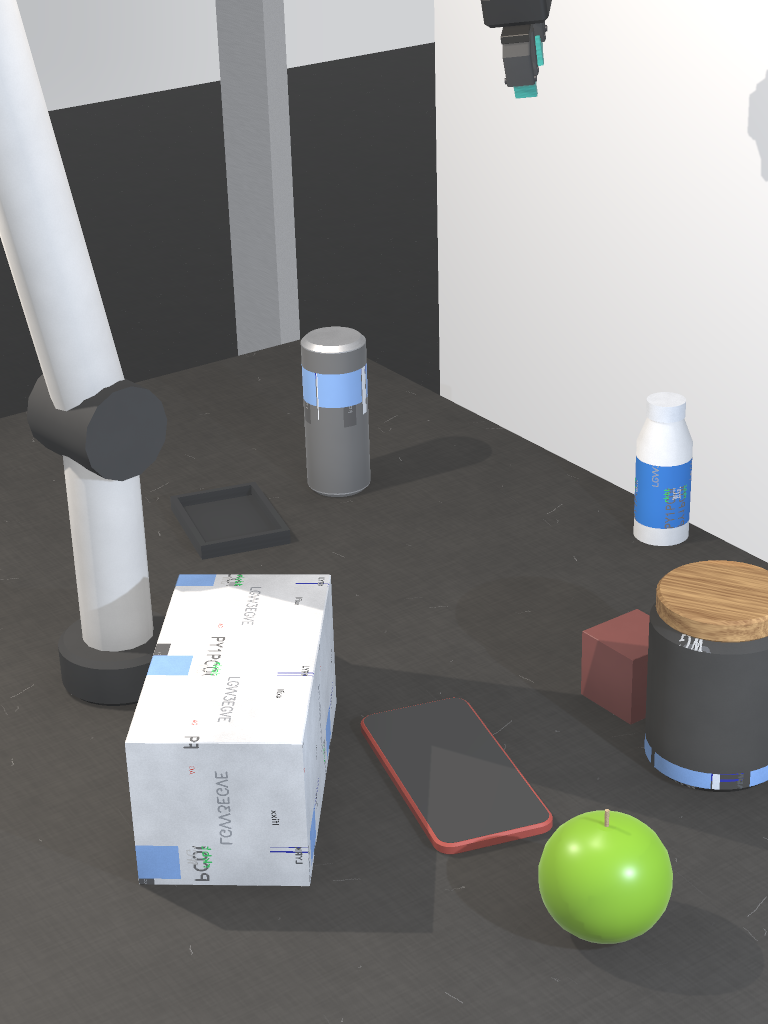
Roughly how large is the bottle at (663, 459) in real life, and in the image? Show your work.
Real span ≈ 12.1 cm
Opposite edges: (660, 545), (666, 392)
Apparent span = √((666 - 660)² + (545 - 392)²) = 153 px
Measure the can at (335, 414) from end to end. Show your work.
Real span ≈ 14.0 cm
Opposite edges: (332, 327), (338, 496)
Apparent span = √((338 - 332)² + (496 - 327)²) = 169 px
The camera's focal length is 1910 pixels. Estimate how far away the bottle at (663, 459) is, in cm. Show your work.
Depth = focal length × real span / apparent span = 1910 × 12.1 / 153 = 151.1 cm
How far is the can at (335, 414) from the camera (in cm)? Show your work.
Depth = focal length × real span / apparent span = 1910 × 14.0 / 169 = 158.2 cm
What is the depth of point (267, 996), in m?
1.031
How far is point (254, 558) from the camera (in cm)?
149.6
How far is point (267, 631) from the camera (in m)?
1.189
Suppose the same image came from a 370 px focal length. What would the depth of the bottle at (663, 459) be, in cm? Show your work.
Depth = focal length × real span / apparent span = 370 × 12.1 / 153 = 29.3 cm
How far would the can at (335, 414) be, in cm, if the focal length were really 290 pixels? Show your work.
Depth = focal length × real span / apparent span = 290 × 14.0 / 169 = 24.0 cm
